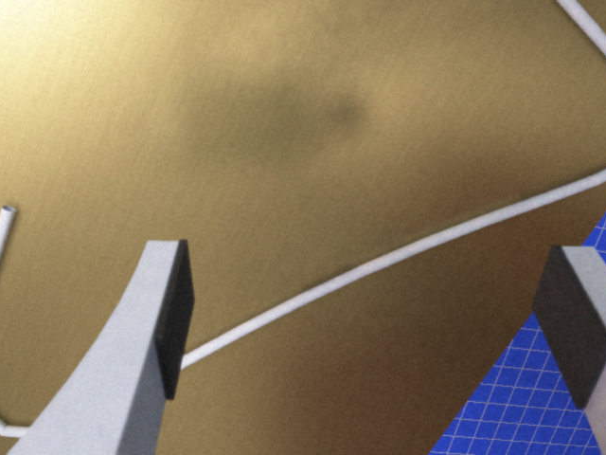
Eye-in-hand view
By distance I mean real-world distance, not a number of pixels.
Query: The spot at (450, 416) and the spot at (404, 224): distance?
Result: 85 mm
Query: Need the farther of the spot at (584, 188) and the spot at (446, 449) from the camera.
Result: the spot at (446, 449)
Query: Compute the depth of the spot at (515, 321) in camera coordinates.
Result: 219 mm
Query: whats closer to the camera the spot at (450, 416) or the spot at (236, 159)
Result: the spot at (236, 159)
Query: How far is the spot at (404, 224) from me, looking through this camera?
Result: 196 mm
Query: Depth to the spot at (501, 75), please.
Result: 182 mm
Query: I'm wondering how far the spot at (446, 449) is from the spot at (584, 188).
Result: 114 mm
